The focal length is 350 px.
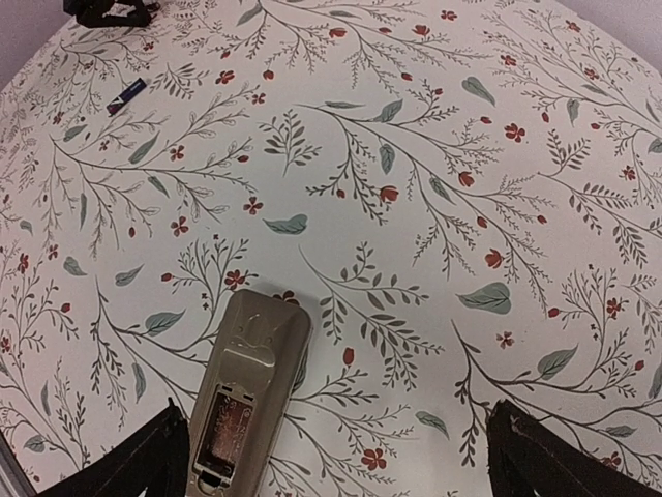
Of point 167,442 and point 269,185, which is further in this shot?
point 269,185

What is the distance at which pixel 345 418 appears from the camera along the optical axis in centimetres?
18.2

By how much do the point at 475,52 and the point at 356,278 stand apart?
218mm

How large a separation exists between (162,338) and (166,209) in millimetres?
90

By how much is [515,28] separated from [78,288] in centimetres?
44.2

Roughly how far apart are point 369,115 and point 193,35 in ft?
0.690

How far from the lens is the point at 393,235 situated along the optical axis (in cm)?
21.1

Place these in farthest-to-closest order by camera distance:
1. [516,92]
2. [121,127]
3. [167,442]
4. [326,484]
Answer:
[121,127] > [516,92] > [326,484] > [167,442]

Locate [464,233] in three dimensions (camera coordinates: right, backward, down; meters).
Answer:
(0.082, -0.207, -0.008)

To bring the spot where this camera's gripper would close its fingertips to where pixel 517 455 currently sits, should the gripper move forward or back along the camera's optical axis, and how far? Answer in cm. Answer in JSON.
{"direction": "back", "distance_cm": 2.0}

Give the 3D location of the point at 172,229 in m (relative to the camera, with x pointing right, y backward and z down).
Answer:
(-0.111, -0.227, -0.012)

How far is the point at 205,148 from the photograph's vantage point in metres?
0.245

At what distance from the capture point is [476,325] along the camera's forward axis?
19.0 cm

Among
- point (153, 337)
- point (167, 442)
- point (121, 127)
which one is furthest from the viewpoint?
point (121, 127)

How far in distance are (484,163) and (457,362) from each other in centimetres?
13.2

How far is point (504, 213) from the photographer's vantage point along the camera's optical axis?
209mm

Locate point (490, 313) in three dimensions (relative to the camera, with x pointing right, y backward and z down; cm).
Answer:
(9.3, -19.1, 3.9)

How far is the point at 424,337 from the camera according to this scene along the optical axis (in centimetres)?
19.1

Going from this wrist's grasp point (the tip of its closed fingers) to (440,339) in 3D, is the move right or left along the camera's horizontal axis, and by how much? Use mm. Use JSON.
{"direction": "right", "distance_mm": 60}

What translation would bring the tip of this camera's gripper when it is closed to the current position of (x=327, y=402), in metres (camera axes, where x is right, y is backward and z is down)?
(-0.004, -0.092, 0.035)

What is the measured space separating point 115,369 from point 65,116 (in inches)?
10.75

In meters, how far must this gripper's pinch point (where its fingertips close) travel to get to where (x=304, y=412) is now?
0.102

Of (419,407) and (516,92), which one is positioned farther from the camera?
(516,92)

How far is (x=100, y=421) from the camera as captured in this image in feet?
0.622

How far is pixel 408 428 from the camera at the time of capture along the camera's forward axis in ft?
0.579

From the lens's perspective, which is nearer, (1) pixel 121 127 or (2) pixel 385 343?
(2) pixel 385 343

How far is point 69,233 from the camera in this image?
23.7 centimetres
